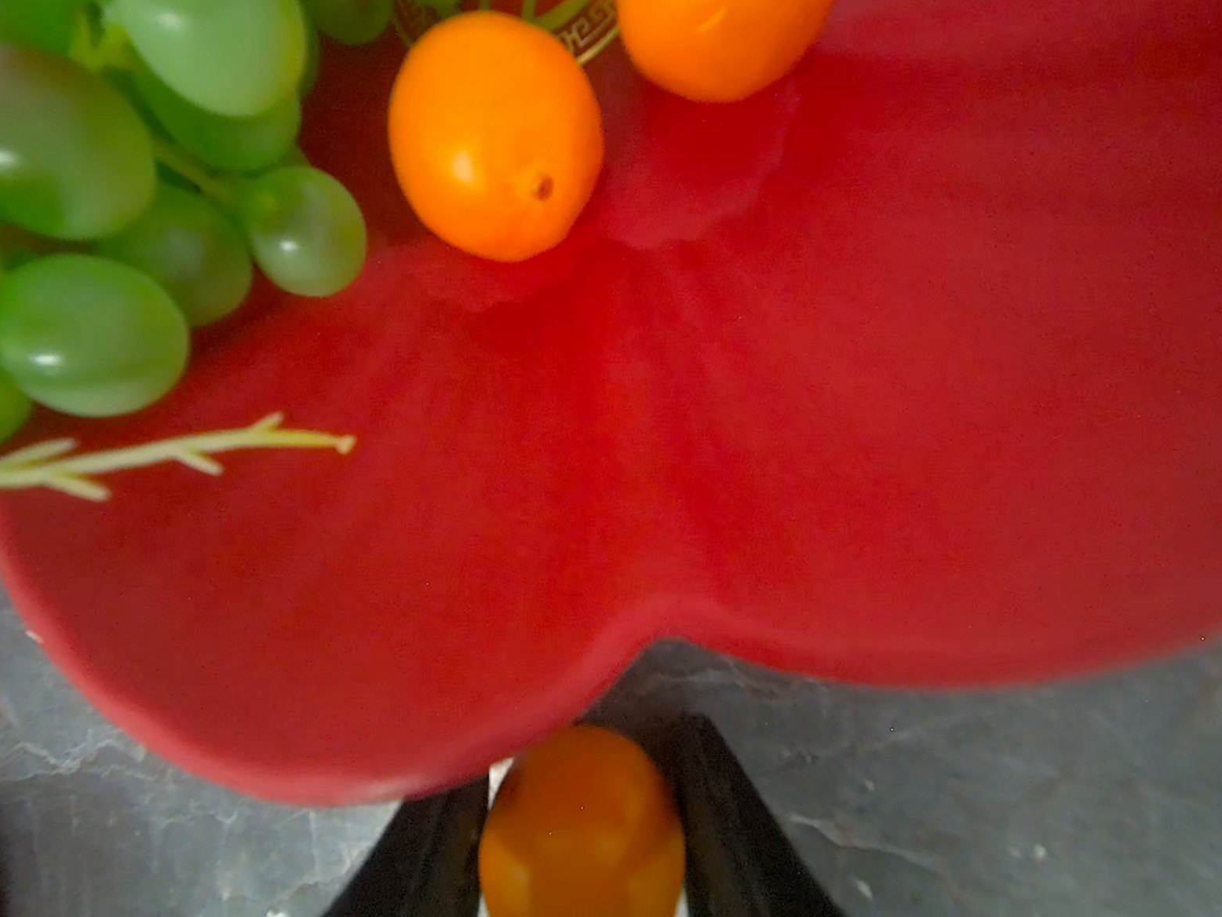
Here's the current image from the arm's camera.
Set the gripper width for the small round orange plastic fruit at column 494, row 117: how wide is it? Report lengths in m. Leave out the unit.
0.033
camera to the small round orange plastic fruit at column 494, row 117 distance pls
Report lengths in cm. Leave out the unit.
7.4
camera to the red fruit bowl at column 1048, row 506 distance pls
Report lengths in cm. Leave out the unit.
4.5
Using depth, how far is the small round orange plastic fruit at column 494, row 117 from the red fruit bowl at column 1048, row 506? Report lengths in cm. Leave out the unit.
7.7
